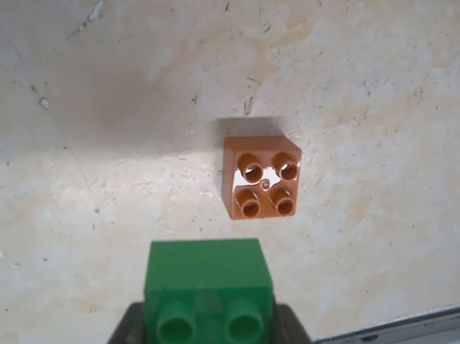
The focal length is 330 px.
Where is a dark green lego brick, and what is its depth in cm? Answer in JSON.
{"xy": [209, 291], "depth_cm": 7.8}
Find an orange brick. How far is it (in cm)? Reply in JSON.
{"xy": [262, 159], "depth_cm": 14.4}
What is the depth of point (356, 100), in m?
0.164
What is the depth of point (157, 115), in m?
0.149
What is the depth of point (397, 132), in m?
0.173
